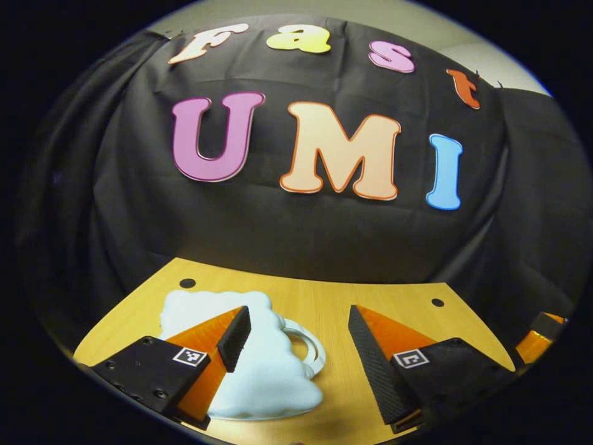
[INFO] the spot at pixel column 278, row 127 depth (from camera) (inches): 18.7
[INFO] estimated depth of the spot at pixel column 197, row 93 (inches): 17.2
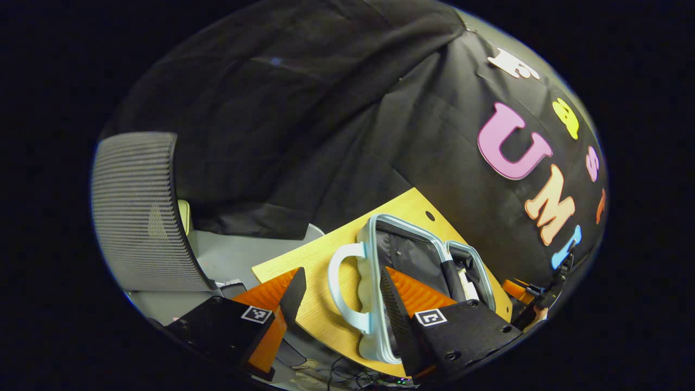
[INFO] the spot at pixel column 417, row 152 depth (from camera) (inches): 27.8
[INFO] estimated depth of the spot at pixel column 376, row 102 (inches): 26.5
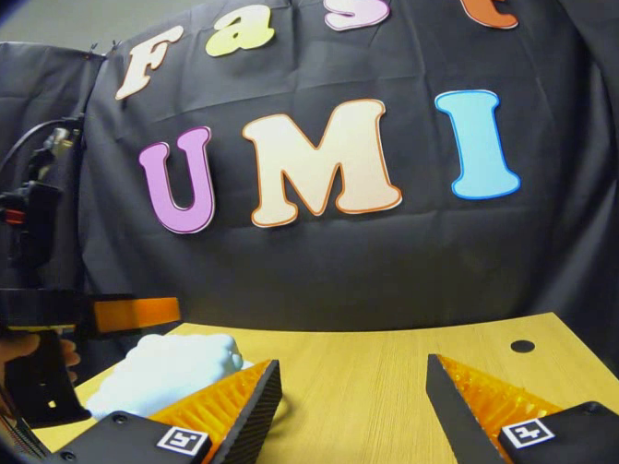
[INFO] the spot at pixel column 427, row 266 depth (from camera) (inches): 25.0
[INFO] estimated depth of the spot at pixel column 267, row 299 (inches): 30.7
